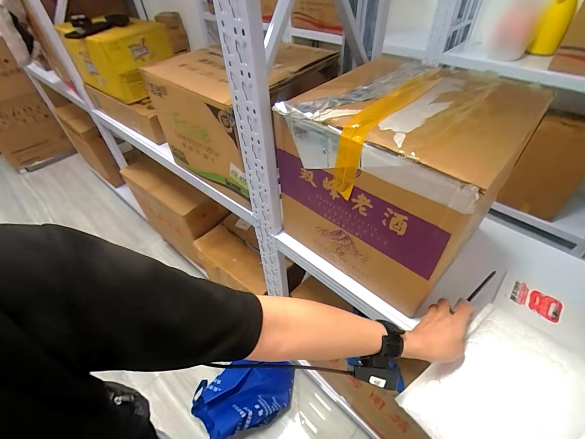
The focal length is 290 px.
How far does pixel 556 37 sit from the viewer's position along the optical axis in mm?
1498

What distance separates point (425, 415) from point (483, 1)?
7.199 ft

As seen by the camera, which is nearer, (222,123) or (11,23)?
(222,123)

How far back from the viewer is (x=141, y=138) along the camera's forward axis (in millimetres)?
1163

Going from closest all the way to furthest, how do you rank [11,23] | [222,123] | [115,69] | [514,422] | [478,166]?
1. [478,166]
2. [514,422]
3. [222,123]
4. [115,69]
5. [11,23]

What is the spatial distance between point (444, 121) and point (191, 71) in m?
0.644

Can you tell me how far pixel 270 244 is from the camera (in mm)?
783

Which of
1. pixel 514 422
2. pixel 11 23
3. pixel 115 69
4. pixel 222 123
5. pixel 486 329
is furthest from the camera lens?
pixel 11 23

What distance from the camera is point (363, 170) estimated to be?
0.438m

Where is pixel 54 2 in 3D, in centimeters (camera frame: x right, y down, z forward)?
(-114.0, -103.9, 138.3)

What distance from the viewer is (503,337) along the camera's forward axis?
484 mm

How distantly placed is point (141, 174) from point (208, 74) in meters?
0.991

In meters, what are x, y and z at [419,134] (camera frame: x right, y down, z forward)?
(0.173, -0.116, 0.393)

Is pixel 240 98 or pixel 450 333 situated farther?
pixel 240 98

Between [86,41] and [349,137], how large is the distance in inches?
45.22

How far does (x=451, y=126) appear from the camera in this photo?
1.327ft

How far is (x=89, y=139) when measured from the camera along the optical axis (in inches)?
78.53

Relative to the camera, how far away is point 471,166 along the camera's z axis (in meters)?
0.356

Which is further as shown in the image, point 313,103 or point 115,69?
point 115,69

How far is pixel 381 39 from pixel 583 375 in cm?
77.2

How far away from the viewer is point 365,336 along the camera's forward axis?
398mm

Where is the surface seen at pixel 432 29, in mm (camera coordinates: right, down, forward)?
(776, -1054, 1603)

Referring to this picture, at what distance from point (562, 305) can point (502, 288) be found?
0.335ft
